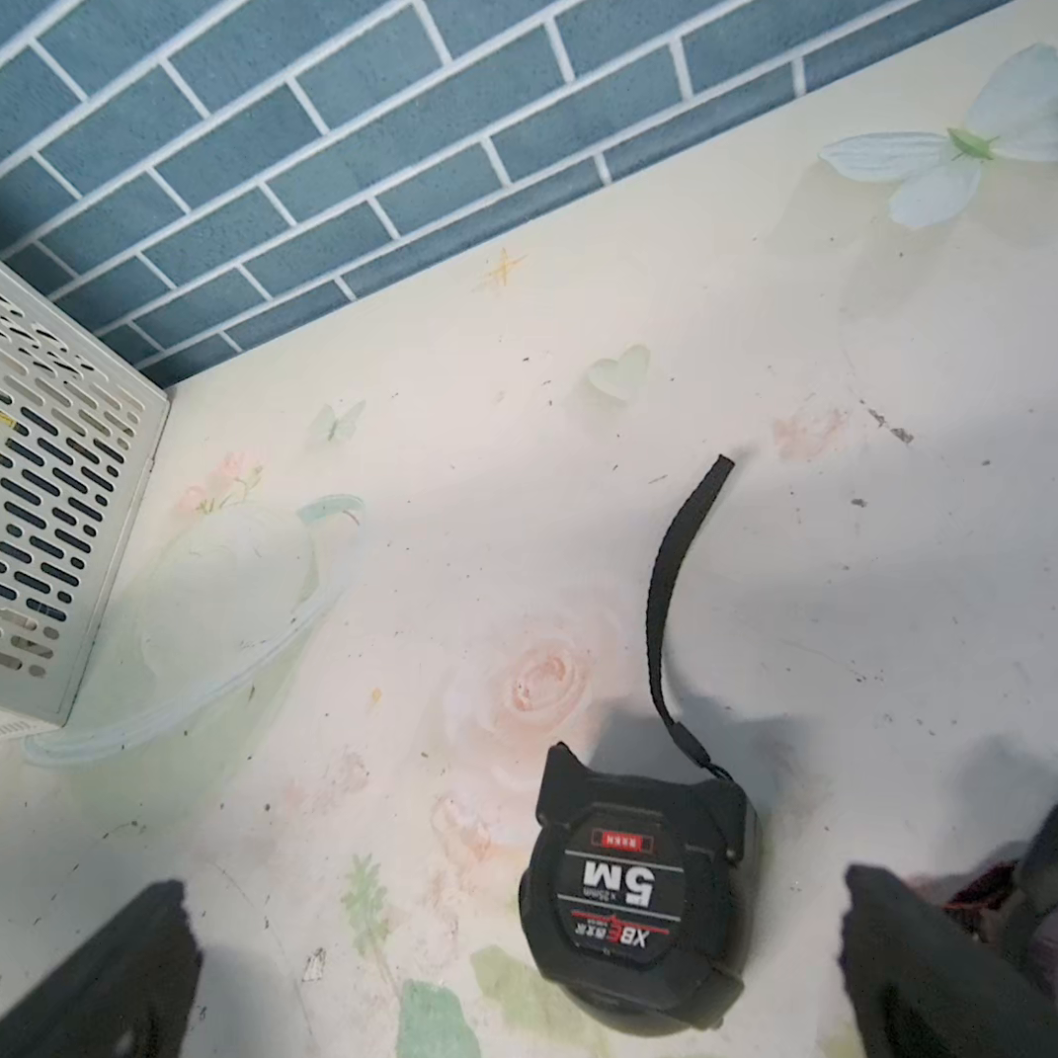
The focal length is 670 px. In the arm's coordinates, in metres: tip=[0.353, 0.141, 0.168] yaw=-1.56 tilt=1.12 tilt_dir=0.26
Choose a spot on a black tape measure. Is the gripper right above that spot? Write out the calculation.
Black tape measure: pixel (641, 918)
Going straight down, the gripper lands at: (700, 957)
Error right in the picture ≈ -0.016 m
Error up in the picture ≈ 0.009 m
Picture right, in the arm's axes = (cos(yaw), sin(yaw)) = (cos(-1.56), sin(-1.56)) = (0.011, -1.000)
Picture up, in the arm's axes = (-sin(yaw), cos(yaw)) = (1.000, 0.011)
Move = error right × picture right + error up × picture up = -0.016 × (0.011, -1.000) + 0.009 × (1.000, 0.011) = (0.009, 0.016) m
Goal = tip + move = (0.353, 0.141) + (0.009, 0.016) = (0.362, 0.157) m
Distance to move = √(0.009² + 0.016²) = 0.018 m
Lined up (within 0.02 m)? 0.018 < 0.02, so yes
